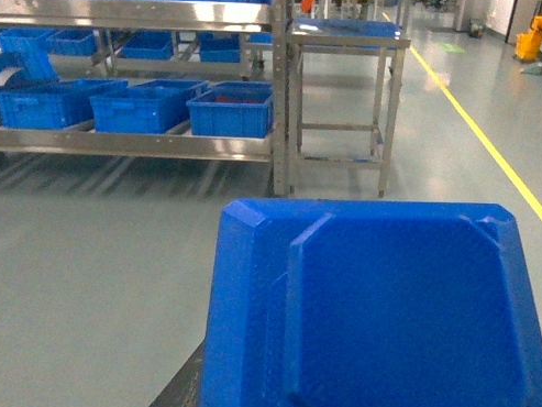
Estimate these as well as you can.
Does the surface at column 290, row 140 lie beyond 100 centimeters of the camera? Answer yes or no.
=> Yes.
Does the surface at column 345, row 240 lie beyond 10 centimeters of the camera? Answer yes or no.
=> No.
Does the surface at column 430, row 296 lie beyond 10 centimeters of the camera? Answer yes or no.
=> No.
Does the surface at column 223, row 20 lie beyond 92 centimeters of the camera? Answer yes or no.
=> Yes.
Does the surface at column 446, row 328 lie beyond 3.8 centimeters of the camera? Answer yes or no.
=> Yes.
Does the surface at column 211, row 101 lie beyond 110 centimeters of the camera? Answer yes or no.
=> Yes.
